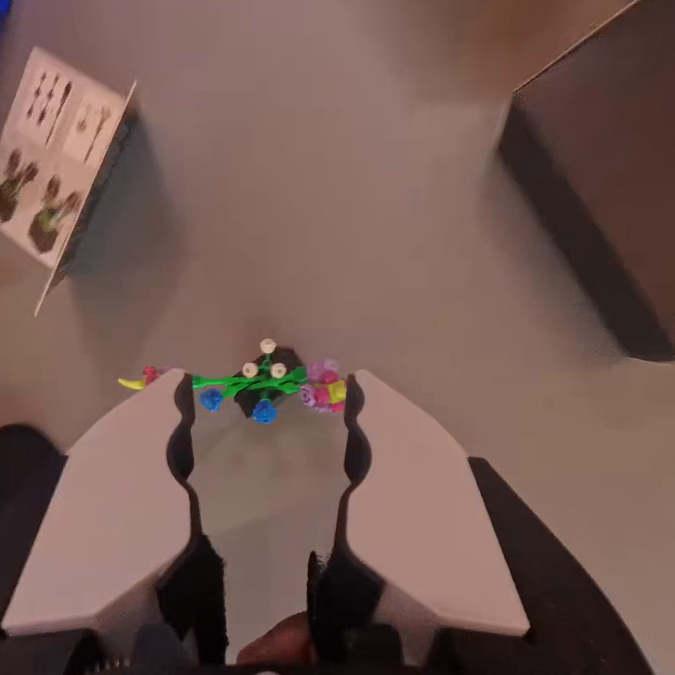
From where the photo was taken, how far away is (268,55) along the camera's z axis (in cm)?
27.1

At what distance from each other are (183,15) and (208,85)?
1.77 inches

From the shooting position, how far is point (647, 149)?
188 millimetres

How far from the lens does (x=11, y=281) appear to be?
302 millimetres

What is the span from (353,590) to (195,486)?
0.229 metres

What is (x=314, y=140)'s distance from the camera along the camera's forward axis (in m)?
0.263

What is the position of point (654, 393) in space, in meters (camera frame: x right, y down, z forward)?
(0.142, 0.030, 0.223)

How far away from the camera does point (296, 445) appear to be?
25.4 centimetres

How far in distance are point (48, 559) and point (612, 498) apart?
0.245 metres

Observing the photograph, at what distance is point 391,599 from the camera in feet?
0.206

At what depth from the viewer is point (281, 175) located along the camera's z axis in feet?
0.870

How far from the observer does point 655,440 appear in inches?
8.71

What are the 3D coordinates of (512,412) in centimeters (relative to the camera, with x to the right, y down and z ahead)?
(8.6, 4.1, 23.3)

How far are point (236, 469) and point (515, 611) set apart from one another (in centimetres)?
22.3

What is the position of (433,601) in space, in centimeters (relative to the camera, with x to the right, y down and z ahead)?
(1.4, 4.0, 6.2)

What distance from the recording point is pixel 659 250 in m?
0.185
